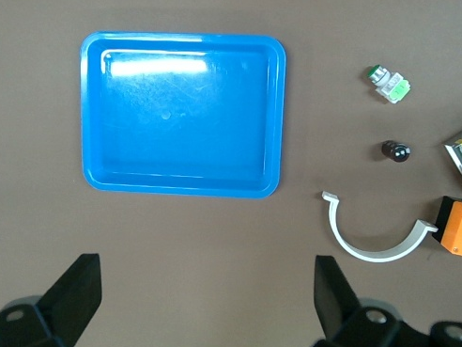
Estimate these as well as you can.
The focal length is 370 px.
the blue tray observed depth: 62.3 cm
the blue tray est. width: 33.2 cm
